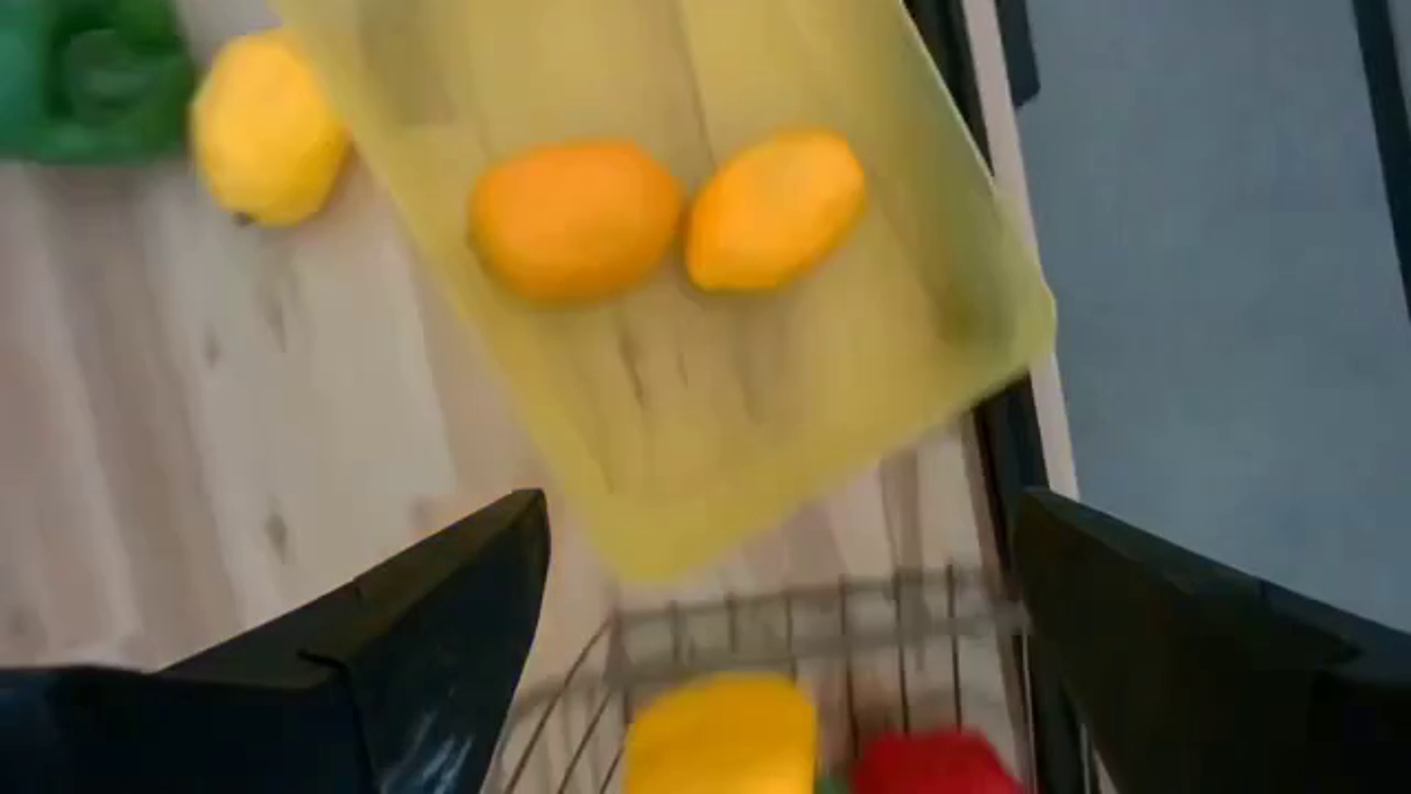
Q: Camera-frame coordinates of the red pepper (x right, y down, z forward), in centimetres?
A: (8.8, 14.0, 27.6)
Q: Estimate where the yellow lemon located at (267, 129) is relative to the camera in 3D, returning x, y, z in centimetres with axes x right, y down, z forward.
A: (-15.3, -9.4, 24.2)
